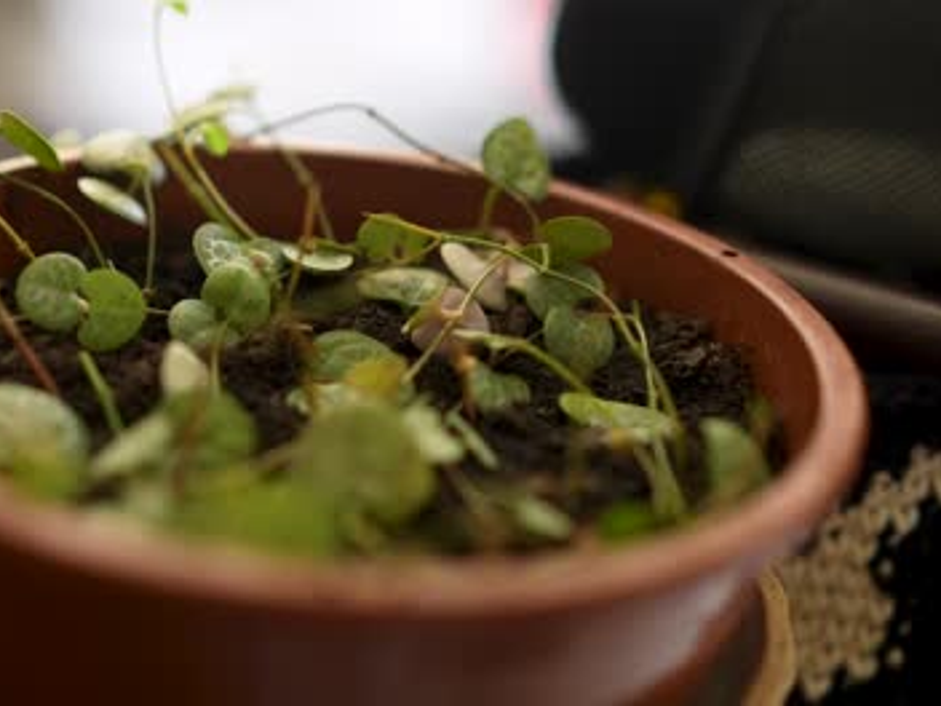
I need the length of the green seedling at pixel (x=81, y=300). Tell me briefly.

Best guess, 0.7 inches.

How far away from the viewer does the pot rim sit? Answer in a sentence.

I'd estimate 7.4 inches.

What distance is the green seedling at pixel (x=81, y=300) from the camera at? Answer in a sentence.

The depth is 10.0 inches.

